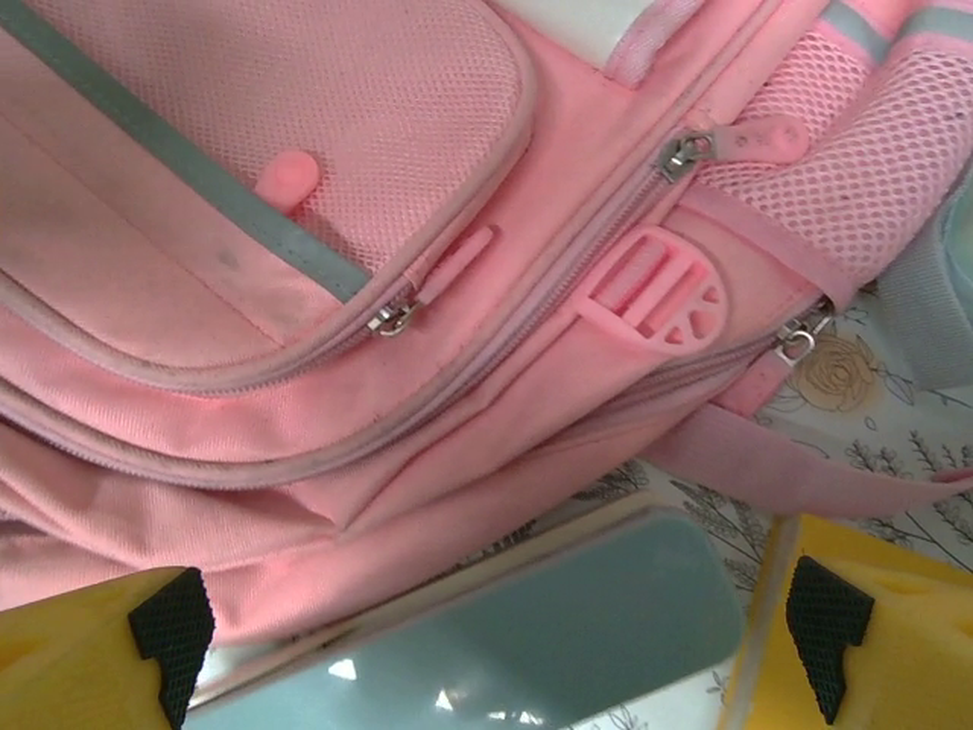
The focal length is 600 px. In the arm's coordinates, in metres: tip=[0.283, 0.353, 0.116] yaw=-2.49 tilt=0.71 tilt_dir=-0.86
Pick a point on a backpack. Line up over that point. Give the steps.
Backpack: at (362, 272)
Spot straight below the gripper: (506, 573)
Offset right in the image ≈ -0.035 m
Offset up in the image ≈ 0.073 m
Image right, in the arm's axes = (cos(yaw), sin(yaw)) = (cos(-2.49), sin(-2.49)) = (-0.795, -0.606)
Image up, in the arm's axes = (-sin(yaw), cos(yaw)) = (0.606, -0.795)
Move = offset right * image right + offset up * image up = -0.035 * (-0.795, -0.606) + 0.073 * (0.606, -0.795) = (0.072, -0.037) m
Goal = tip + move = (0.283, 0.353) + (0.072, -0.037) = (0.355, 0.316) m
Length of the move = sqrt(0.072^2 + (-0.037)^2) = 0.081 m
Lined up already (within 0.02 m)? 0.081 >= 0.02, so no
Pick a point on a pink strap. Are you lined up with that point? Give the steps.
Pink strap: at (718, 449)
Spot straight below the gripper: (506, 573)
Offset right in the image ≈ 0.066 m
Offset up in the image ≈ 0.032 m
Image right, in the arm's axes = (cos(yaw), sin(yaw)) = (cos(-2.49), sin(-2.49)) = (-0.795, -0.606)
Image up, in the arm's axes = (-sin(yaw), cos(yaw)) = (0.606, -0.795)
Move = offset right * image right + offset up * image up = 0.066 * (-0.795, -0.606) + 0.032 * (0.606, -0.795) = (-0.033, -0.065) m
Goal = tip + move = (0.283, 0.353) + (-0.033, -0.065) = (0.250, 0.288) m
Length of the move = sqrt((-0.033)^2 + (-0.065)^2) = 0.073 m
Lined up (within 0.02 m)? 0.073 >= 0.02, so no
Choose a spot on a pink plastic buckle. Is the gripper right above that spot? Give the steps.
Pink plastic buckle: at (654, 292)
Spot straight below the gripper: (506, 573)
Offset right in the image ≈ 0.042 m
Offset up in the image ≈ 0.071 m
Image right, in the arm's axes = (cos(yaw), sin(yaw)) = (cos(-2.49), sin(-2.49)) = (-0.795, -0.606)
Image up, in the arm's axes = (-sin(yaw), cos(yaw)) = (0.606, -0.795)
Move = offset right * image right + offset up * image up = 0.042 * (-0.795, -0.606) + 0.071 * (0.606, -0.795) = (0.010, -0.082) m
Goal = tip + move = (0.283, 0.353) + (0.010, -0.082) = (0.293, 0.271) m
Length of the move = sqrt(0.010^2 + (-0.082)^2) = 0.083 m
Lined up (within 0.02 m)? 0.083 >= 0.02, so no
